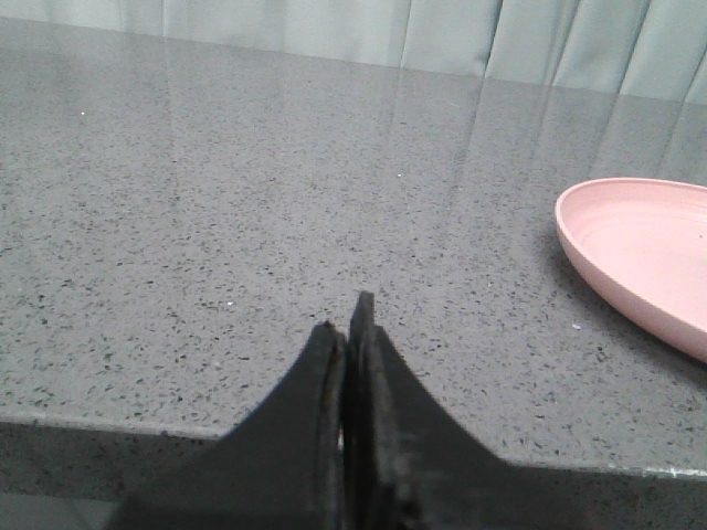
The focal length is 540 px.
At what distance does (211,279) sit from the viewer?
0.252m

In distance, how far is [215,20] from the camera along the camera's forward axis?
2.349ft

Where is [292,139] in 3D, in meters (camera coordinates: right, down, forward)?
(-0.050, -0.081, 0.435)

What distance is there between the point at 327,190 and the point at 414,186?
6.4cm

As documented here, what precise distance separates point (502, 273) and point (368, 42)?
525 mm

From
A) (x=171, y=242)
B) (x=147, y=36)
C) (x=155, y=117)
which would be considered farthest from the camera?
(x=147, y=36)

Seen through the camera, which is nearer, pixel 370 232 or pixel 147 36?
pixel 370 232

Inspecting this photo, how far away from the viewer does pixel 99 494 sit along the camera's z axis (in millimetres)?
186

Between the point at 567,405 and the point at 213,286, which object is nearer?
the point at 567,405

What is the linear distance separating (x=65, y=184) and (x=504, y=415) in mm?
272

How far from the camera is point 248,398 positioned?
0.192m

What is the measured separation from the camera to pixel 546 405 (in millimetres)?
206

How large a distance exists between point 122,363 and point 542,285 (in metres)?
0.201

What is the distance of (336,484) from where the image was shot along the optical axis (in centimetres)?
7.7

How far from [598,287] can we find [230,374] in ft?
0.564

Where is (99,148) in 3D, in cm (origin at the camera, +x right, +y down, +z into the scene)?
(-17.3, -6.3, 37.2)

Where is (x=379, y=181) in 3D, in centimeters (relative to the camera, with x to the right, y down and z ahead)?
(1.8, -4.1, 38.0)

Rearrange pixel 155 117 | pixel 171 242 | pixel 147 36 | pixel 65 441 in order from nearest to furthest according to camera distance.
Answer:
pixel 65 441
pixel 171 242
pixel 155 117
pixel 147 36

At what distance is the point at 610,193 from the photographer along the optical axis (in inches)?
13.77

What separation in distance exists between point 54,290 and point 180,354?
7.0 cm

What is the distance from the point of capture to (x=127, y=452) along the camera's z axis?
179 millimetres

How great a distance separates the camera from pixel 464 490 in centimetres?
5.9

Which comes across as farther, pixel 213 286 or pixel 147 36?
pixel 147 36
